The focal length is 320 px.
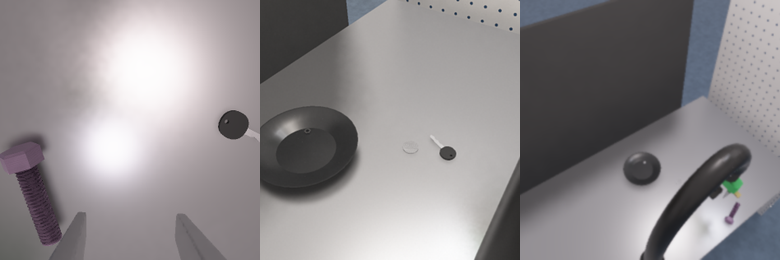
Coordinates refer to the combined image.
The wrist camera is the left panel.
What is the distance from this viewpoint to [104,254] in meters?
0.312

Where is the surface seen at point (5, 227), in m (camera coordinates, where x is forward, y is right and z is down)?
(0.296, -0.117, 0.091)

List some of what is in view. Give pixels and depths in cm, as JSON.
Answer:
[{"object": "key", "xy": [239, 128], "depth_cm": 29.1}, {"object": "bolt", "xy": [33, 188], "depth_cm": 26.5}]

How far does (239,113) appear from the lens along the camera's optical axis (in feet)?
0.943

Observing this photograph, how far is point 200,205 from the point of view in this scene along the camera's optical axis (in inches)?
12.18

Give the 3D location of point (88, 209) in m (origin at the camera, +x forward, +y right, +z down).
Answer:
(0.299, -0.039, 0.074)

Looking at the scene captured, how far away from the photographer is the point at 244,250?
12.83 inches

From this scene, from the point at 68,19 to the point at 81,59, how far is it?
33mm

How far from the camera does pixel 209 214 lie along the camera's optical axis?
1.026 feet

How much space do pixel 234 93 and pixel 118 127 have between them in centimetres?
10.5

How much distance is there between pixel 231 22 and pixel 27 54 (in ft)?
0.559

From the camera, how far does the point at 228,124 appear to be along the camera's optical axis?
0.289 m

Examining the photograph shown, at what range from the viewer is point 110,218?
304mm

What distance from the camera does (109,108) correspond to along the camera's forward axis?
27.9cm

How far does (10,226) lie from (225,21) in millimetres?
264
